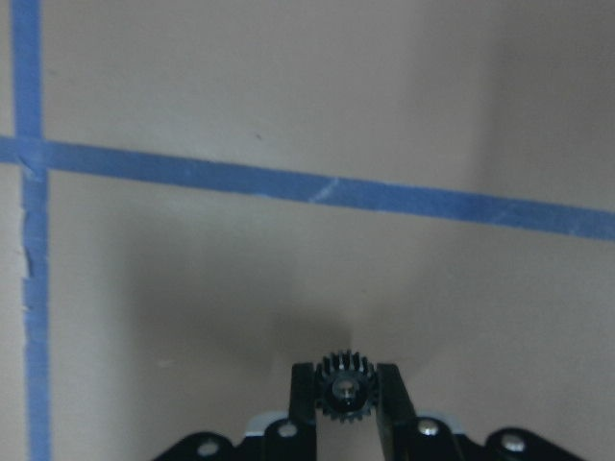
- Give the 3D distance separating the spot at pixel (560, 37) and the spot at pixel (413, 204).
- 7.0 cm.
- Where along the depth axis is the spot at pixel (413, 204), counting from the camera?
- 15.5 cm.
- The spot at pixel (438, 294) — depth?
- 16.1 cm.
